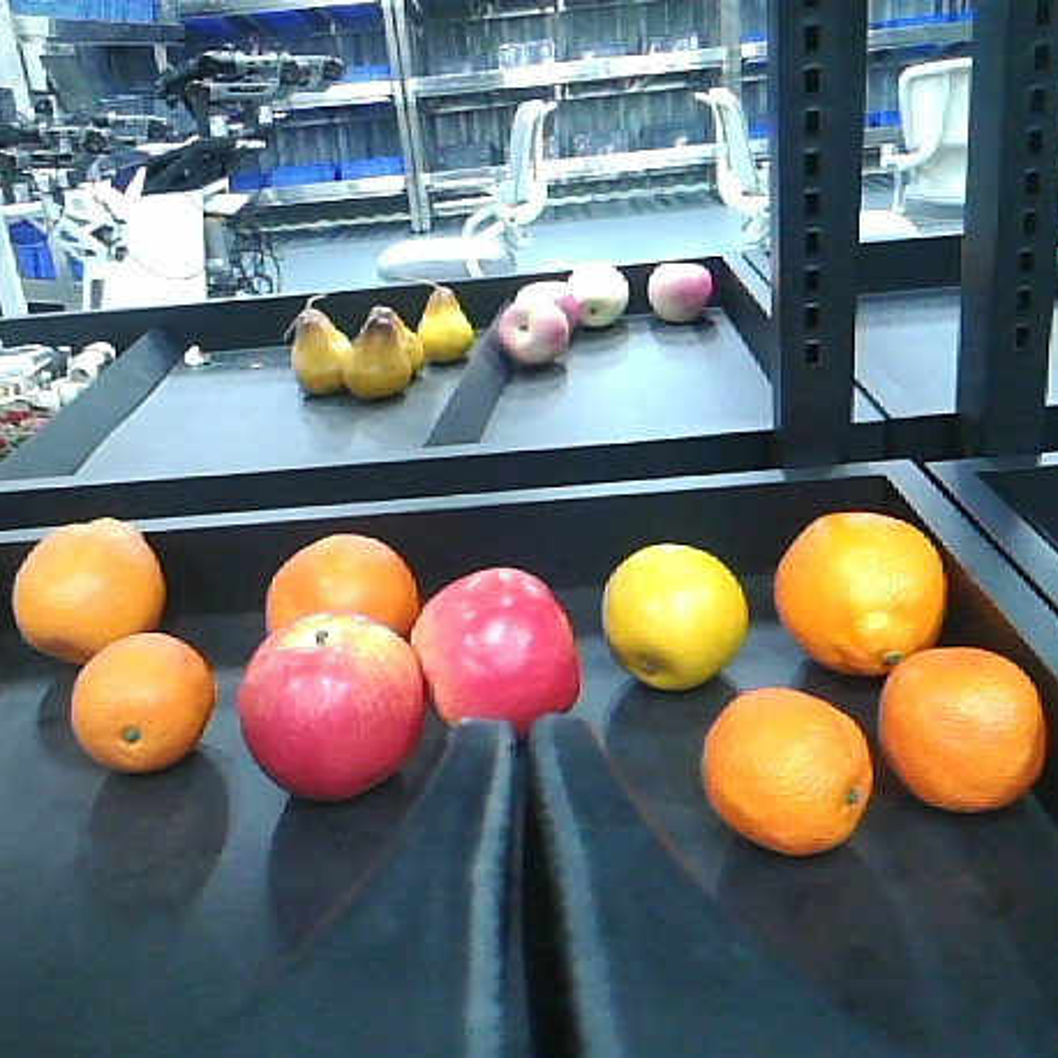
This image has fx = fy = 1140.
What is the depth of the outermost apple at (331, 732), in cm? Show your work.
Actual span ≈ 9.5 cm
Opposite edges: (331, 615), (331, 800)
Apparent span = 800 − 615 = 185 px
Depth = focal length × actual span / apparent span = 1140 × 9.5 / 185 = 58.5 cm
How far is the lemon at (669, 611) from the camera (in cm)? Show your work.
Actual span ≈ 8.3 cm
Opposite edges: (621, 563), (724, 666)
Apparent span = √((724 − 621)² + (666 − 563)²) = 146 px
Depth = focal length × actual span / apparent span = 1140 × 8.3 / 146 = 64.8 cm
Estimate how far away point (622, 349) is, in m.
1.408
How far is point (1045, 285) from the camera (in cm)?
75.2
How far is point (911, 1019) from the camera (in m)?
0.440
